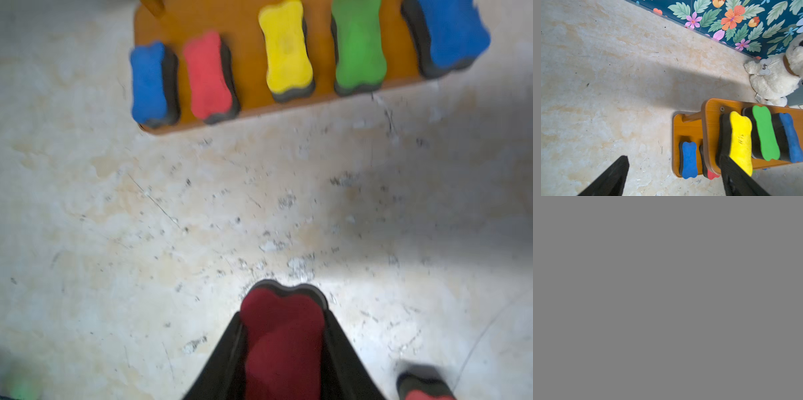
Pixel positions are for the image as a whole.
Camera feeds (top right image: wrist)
1. How far are you from the yellow eraser @ (740,141)? Measure from the fingertips. Give it in mm. Format: JSON
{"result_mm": 90}
